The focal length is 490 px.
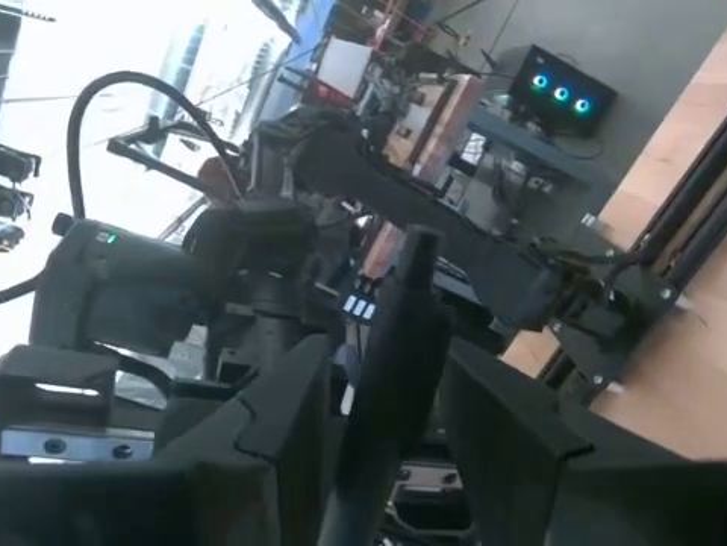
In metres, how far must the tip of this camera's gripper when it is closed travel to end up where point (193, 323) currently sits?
0.166

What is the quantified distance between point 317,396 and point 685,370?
0.482 meters

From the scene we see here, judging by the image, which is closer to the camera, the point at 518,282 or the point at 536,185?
the point at 518,282

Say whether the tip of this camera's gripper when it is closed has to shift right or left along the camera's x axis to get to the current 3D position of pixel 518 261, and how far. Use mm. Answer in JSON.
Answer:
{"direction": "right", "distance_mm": 143}

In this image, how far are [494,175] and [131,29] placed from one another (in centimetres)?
284.3

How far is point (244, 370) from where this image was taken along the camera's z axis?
192 millimetres

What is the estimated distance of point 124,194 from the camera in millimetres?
3551

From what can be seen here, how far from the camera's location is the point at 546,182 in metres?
2.335

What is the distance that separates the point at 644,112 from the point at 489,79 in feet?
3.007

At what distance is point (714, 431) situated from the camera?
0.399 meters

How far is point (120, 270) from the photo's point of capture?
0.758 feet

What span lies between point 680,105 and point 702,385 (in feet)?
1.139

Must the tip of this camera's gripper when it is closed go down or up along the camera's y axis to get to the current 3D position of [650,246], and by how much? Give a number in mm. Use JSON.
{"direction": "up", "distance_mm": 46}

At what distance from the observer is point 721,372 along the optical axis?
41.2cm

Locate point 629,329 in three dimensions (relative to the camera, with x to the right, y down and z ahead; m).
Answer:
(0.265, 0.057, 0.496)

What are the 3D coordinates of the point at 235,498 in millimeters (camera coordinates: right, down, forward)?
(-9, 16, 34)

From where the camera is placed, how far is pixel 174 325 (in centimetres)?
24.3

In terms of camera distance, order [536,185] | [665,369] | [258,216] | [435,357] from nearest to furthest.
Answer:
[435,357], [258,216], [665,369], [536,185]

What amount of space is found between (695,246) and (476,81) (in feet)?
4.420

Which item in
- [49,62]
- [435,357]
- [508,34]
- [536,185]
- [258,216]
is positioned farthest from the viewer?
[508,34]

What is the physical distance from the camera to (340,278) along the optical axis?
2189 millimetres

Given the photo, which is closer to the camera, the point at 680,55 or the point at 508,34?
the point at 680,55

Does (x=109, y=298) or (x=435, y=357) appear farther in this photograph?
(x=109, y=298)

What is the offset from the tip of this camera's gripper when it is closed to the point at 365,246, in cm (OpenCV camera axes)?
(0.1, -13.6, 207.2)

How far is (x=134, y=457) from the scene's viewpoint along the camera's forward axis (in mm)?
168

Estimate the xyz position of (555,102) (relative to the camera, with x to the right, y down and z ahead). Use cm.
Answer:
(91.0, -81.1, 235.3)

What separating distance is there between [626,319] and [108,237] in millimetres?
472
